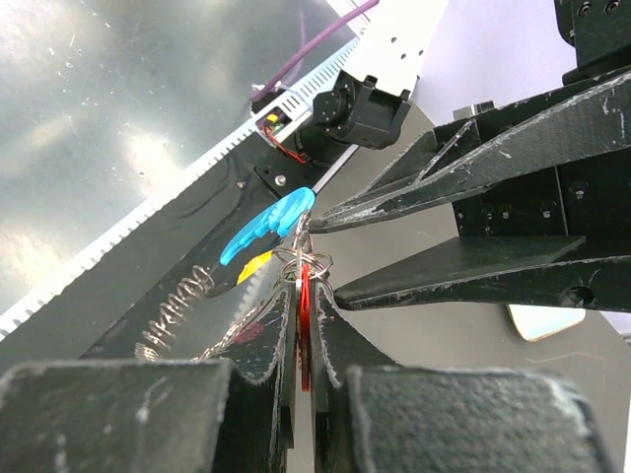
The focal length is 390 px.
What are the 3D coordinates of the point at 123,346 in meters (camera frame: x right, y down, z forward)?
(-0.174, 0.097, 0.349)

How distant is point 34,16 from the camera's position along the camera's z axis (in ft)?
1.306

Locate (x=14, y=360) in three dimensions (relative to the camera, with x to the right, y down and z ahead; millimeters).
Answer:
(-243, 97, 308)

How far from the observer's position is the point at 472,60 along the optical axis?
0.636 m

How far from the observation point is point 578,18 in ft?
0.626

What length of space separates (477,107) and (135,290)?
1.090 feet

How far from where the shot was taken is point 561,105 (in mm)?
111

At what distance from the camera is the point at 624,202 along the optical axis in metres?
0.126

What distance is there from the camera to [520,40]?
580mm

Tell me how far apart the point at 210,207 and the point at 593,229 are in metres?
0.366

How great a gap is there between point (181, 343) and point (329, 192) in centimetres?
26.9

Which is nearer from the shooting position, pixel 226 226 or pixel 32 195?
pixel 32 195

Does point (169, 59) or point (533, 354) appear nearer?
point (169, 59)

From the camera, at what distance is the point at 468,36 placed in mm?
617

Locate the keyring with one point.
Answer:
(267,225)

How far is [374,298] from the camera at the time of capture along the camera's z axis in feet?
0.447

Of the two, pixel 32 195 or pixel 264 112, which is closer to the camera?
pixel 32 195

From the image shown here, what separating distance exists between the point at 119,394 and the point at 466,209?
170 millimetres
